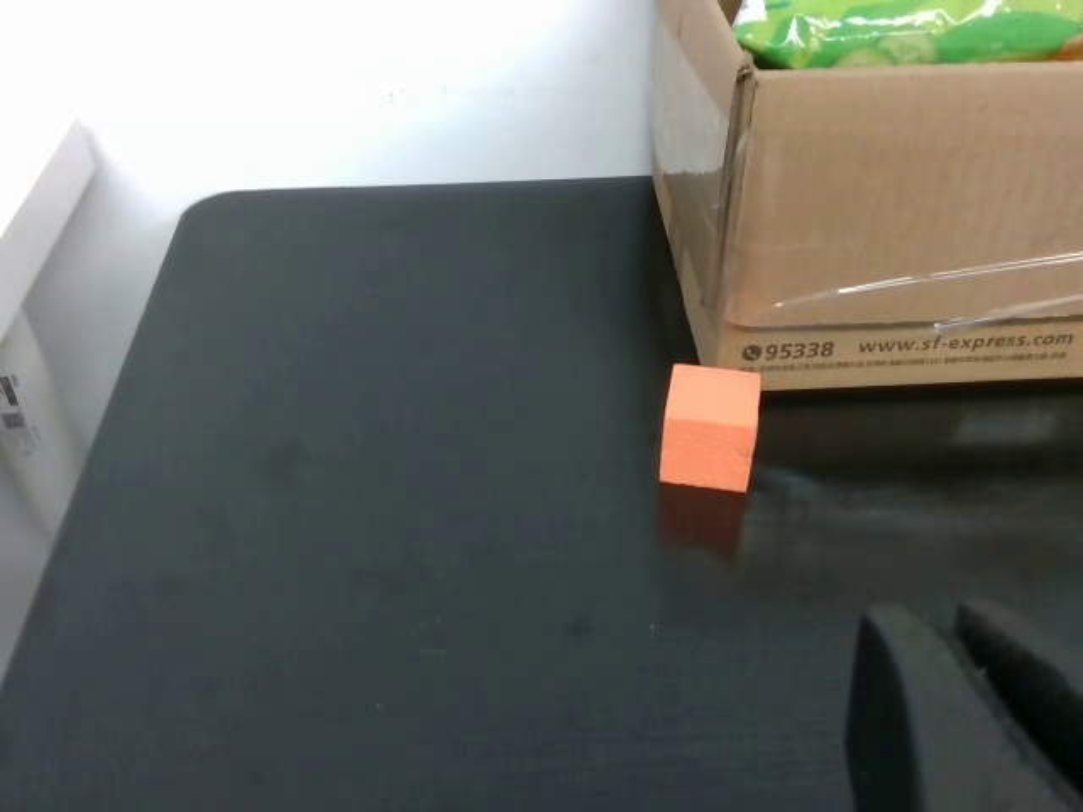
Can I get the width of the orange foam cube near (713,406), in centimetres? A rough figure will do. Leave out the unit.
4

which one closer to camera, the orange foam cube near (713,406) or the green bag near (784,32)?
orange foam cube

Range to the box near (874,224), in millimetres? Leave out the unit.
410

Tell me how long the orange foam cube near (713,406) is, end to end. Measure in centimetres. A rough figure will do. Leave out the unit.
8

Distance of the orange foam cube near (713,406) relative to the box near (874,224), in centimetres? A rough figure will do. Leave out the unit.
10

